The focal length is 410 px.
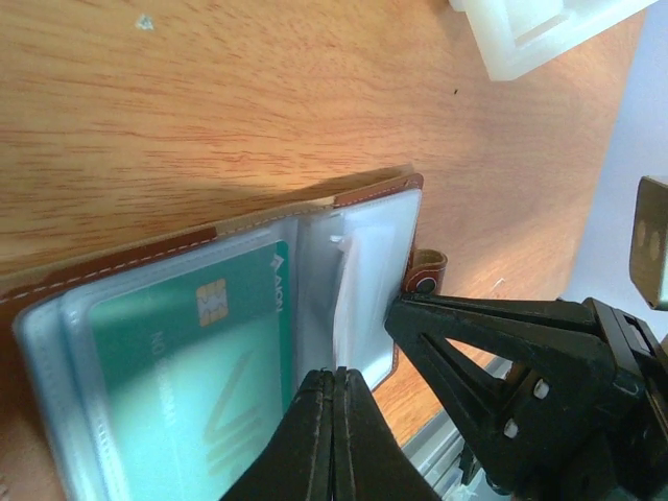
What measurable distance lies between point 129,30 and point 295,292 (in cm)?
8.1

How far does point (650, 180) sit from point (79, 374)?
183 mm

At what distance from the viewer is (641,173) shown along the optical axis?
1.851 feet

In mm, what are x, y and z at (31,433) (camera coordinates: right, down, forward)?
(-62, 39, 84)

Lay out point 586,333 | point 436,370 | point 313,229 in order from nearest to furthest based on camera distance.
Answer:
point 313,229
point 586,333
point 436,370

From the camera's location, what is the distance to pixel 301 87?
117mm

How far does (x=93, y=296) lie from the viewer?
80 millimetres

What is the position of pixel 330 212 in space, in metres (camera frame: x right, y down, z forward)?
(0.000, -0.011, 0.131)

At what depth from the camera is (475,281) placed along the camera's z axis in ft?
0.916

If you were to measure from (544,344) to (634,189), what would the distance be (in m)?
0.571

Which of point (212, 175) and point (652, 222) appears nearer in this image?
point (212, 175)

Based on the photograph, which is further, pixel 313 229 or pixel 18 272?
pixel 313 229

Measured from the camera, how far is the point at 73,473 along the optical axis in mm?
89

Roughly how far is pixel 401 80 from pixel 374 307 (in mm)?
88

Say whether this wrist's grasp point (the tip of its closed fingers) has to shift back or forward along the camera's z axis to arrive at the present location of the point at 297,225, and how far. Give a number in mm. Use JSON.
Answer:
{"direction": "forward", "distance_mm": 29}

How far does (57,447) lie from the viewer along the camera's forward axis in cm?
8.6

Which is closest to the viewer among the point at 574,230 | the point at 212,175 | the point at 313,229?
the point at 212,175

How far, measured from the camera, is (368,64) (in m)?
0.137

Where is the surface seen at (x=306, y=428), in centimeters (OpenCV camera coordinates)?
(-0.4, 3.0, 6.7)

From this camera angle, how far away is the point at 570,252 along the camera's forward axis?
0.546m

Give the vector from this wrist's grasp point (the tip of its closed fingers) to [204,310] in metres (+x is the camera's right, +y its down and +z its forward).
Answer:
(-0.032, -0.018, 0.005)

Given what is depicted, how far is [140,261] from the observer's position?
0.292 feet

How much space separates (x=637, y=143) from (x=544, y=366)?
0.580 metres

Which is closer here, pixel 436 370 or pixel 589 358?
pixel 589 358

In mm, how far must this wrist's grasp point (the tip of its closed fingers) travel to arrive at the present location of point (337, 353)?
49

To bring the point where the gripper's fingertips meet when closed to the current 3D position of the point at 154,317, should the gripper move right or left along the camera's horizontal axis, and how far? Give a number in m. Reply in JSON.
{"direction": "left", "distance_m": 0.040}
